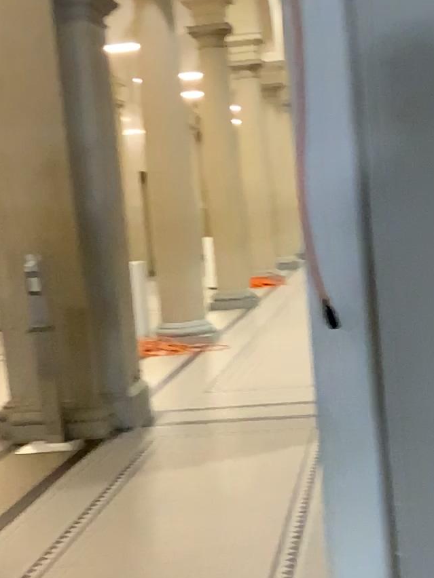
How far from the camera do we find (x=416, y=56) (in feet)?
8.91

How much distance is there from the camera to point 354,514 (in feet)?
9.72

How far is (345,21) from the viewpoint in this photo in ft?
9.16

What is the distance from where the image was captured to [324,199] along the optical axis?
2920 millimetres

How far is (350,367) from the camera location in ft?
9.60

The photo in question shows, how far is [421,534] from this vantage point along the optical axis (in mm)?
2822
